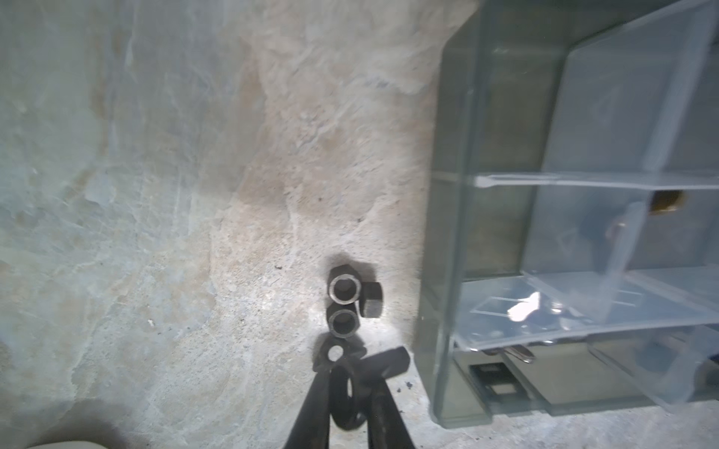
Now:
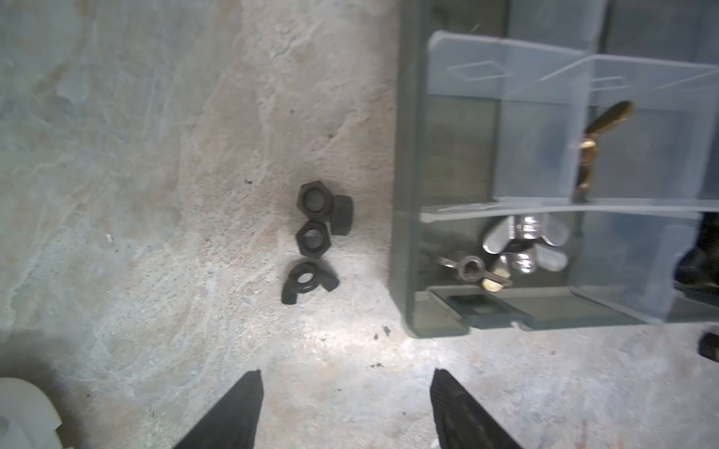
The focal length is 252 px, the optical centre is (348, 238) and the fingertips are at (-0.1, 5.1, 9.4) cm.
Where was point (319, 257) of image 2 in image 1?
[348, 333]
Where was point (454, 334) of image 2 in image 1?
[478, 424]
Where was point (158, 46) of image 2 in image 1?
[180, 144]
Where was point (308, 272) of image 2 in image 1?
[338, 345]
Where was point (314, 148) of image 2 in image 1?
[343, 232]
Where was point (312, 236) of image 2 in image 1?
[343, 320]
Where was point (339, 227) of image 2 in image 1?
[370, 313]
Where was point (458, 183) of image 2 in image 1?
[488, 256]
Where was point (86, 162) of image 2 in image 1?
[122, 259]
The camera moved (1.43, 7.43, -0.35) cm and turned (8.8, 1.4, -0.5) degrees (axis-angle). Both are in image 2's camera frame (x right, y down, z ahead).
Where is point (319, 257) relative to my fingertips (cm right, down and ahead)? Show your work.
Match in image 1: (348, 333)
Lens distortion: small
Without the rotation = (348, 333) rotated by (-8.8, -1.4, 0.5) degrees = (341, 380)
Shift in y = 380 - 257 = 123 px
Pixels from centre = 380 - 238 = 142 px
Depth = (focal length × move down - pixels from centre × move ahead) / shift = (252 × 7.43 - 142 × (-0.35)) / 123 = (1872.36 - (-49.7)) / 123 = 1922.06 / 123 = 15.6 cm
Right of the camera = (x - centre x) × depth / focal length = (319 - 348) × 15.6 / 252 = -1.8 cm
Down from the camera = (y - centre y) × depth / focal length = (257 - 238) × 15.6 / 252 = 1.2 cm
From the fingertips = (right, down, depth) - fingertips = (-1.8, 1.2, 15.6) - (-0.1, 5.1, 9.4) = (-1.7, -3.9, 6.2) cm
If I closed now, would that point be between the fingertips? no
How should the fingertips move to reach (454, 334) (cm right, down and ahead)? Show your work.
Match in image 1: (478, 424)
Lens distortion: small
Without the rotation = (478, 424) rotated by (-8.8, -1.4, 0.5) degrees = (486, 490)
Shift in y = 490 - 334 = 156 px
Pixels from centre = 490 - 238 = 252 px
Depth = (focal length × move down - pixels from centre × move ahead) / shift = (252 × 7.43 - 252 × (-0.35)) / 156 = (1872.36 - (-88.2)) / 156 = 1960.56 / 156 = 12.6 cm
Right of the camera ≈ 5.3 cm
Down from the camera ≈ 4.5 cm
From the fingertips = (right, down, depth) - fingertips = (5.3, 4.5, 12.6) - (-0.1, 5.1, 9.4) = (5.4, -0.6, 3.2) cm
If I closed now, would that point be between the fingertips? no
